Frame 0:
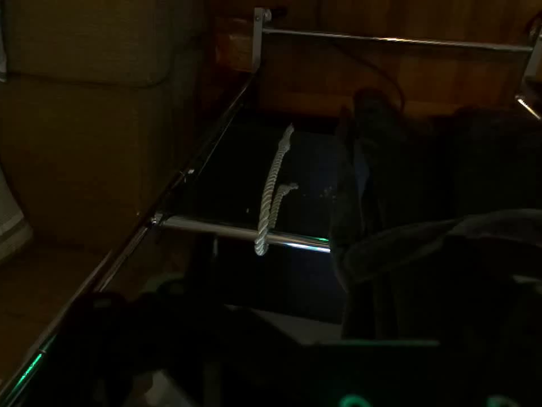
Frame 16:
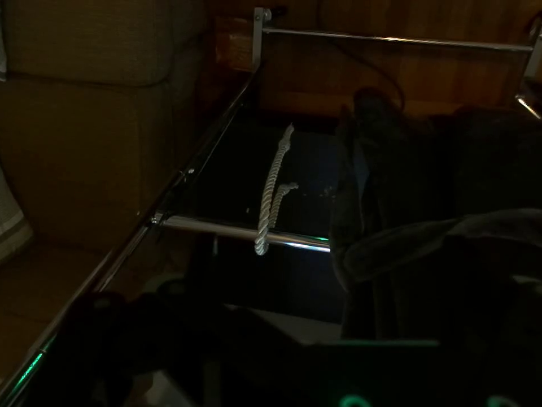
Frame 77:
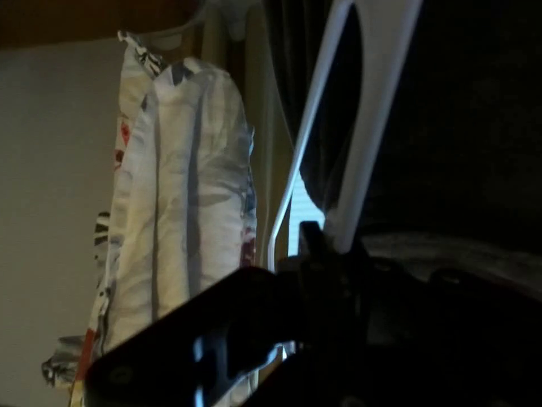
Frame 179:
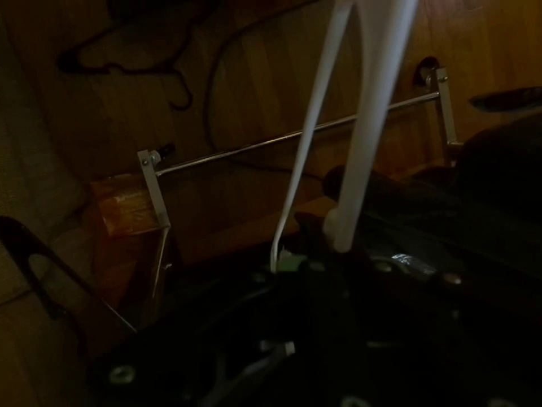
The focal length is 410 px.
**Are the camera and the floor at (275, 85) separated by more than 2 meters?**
no

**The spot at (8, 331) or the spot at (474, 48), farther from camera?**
spot at (474, 48)

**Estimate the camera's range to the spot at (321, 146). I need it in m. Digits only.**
1.053

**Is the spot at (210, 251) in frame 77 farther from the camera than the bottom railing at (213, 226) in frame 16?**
no

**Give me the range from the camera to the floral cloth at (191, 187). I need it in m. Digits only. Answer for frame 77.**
0.283

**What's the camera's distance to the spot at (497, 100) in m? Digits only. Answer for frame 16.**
1.215

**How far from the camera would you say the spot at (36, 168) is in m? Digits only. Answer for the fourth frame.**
0.737

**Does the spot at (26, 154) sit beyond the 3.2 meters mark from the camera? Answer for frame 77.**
no

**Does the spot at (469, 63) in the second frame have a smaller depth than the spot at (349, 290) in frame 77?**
no

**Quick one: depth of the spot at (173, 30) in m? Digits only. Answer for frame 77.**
1.389

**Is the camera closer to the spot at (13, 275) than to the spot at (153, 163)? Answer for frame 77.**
no

